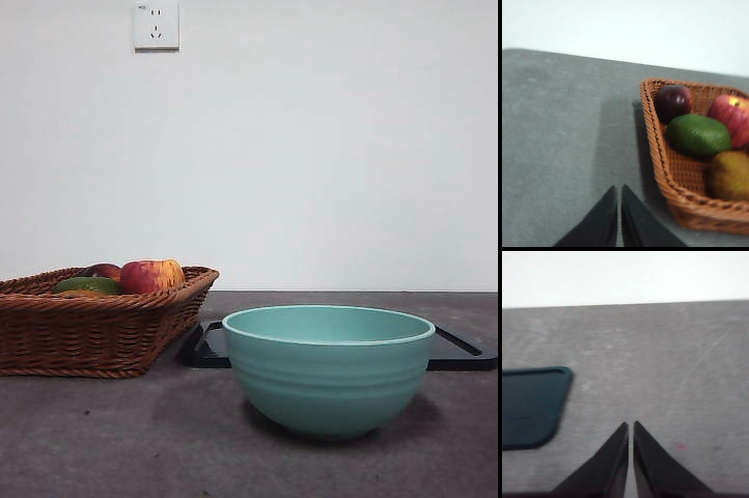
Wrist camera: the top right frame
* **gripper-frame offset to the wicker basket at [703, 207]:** 6.7 centimeters right, then 5.6 centimeters down, then 6.4 centimeters forward
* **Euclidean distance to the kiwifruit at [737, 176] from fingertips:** 17.9 centimeters
